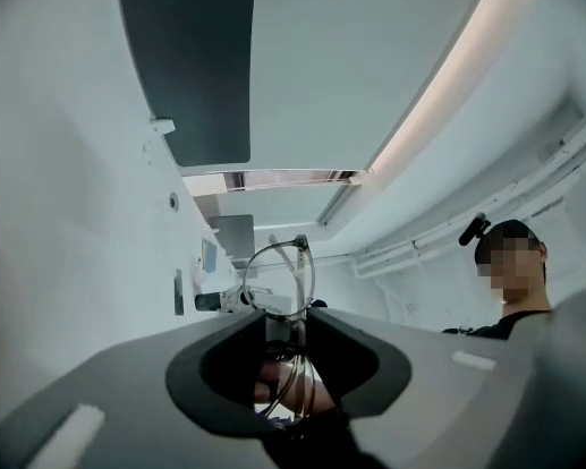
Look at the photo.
Q: Check whether the surface at <362, 269> lies at a greater depth than the surface at <303, 207>. Yes or no?
A: yes
Q: Can you tell if the surface at <419, 240> is closer to the camera than the surface at <431, 171>? Yes or no?
A: no
Q: If you measured from the camera, would the surface at <178, 300> or the surface at <407, 283> be closer?
A: surface at <178, 300>
